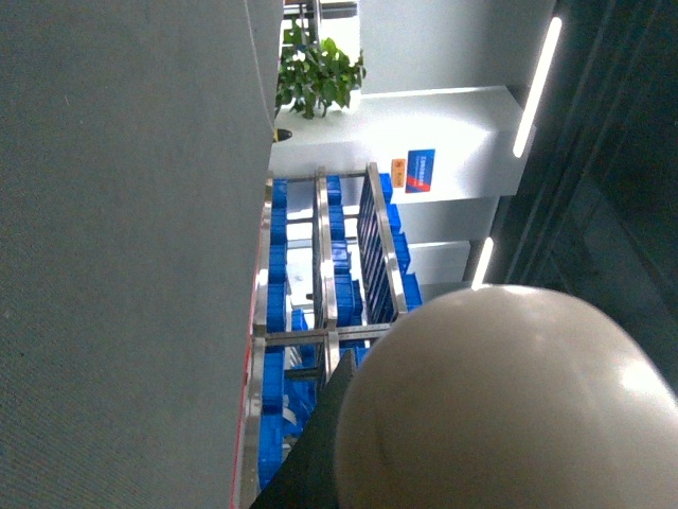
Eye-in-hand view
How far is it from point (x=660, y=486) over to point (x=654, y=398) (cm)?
1.4 centimetres

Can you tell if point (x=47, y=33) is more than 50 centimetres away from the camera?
no

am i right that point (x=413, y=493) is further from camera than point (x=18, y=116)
no

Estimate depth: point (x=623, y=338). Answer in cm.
8.1 centimetres

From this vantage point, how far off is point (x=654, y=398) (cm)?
7.0 centimetres

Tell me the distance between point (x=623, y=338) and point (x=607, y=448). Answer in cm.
2.5 centimetres

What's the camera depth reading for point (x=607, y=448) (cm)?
6.4 centimetres

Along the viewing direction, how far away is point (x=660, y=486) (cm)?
6.3 centimetres

